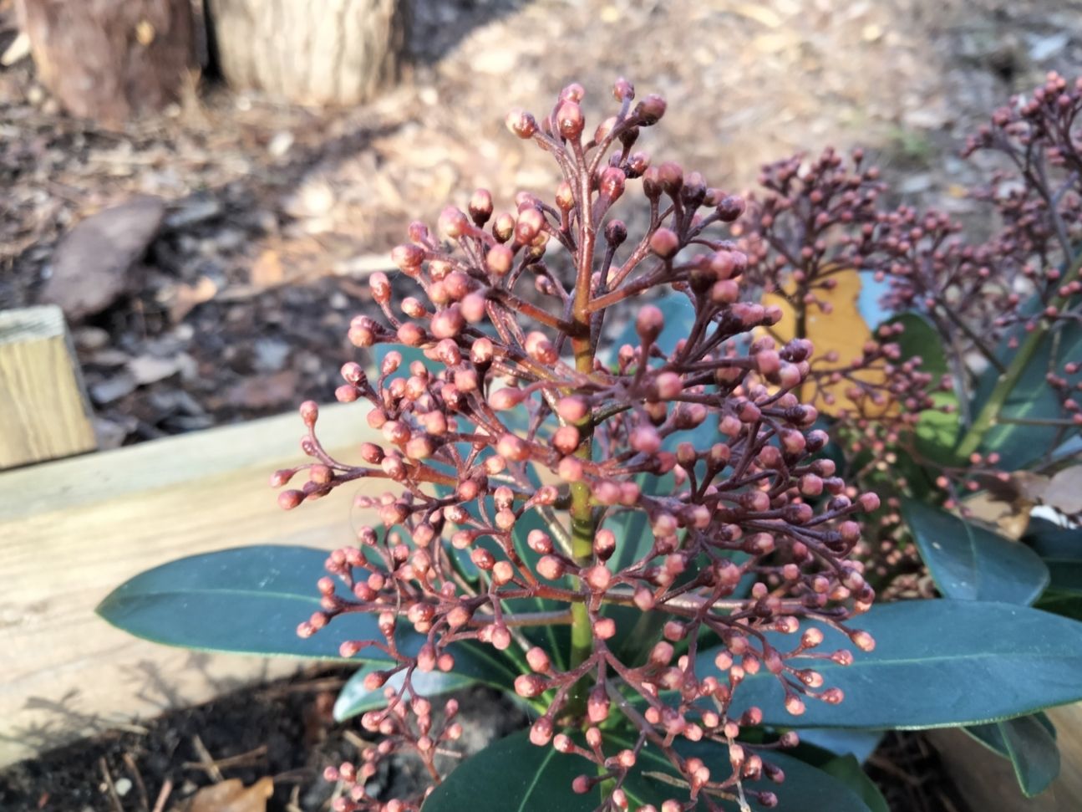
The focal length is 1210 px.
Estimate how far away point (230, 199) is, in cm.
48.3
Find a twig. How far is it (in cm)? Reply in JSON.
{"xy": [224, 761], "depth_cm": 32.2}
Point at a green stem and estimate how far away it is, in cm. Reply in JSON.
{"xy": [586, 428], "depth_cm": 20.3}
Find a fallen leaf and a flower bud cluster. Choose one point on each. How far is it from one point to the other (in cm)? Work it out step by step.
Fallen leaf: at (835, 341), depth ≈ 32.9 cm
Flower bud cluster: at (807, 276), depth ≈ 29.2 cm
Difference across the image ≈ 2.1 cm
Depth difference = 32.9 - 29.2 = 3.7 cm
Total distance = √(difference across the image² + depth difference²) = √(2.1² + 3.7²) = 4.3 cm
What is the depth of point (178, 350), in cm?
41.4
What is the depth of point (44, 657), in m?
0.308
